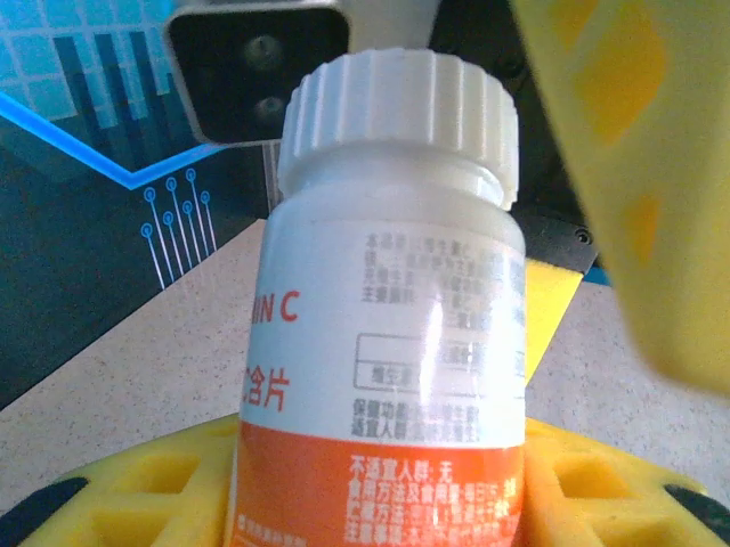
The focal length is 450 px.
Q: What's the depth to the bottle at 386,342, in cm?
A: 5.1cm.
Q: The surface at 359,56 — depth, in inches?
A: 2.4in.
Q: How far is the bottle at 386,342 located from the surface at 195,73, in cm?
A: 8.8cm.
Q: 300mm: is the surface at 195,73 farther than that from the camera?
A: No.
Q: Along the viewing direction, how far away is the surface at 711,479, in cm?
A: 35.8cm.
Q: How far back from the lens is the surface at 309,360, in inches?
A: 2.0in.
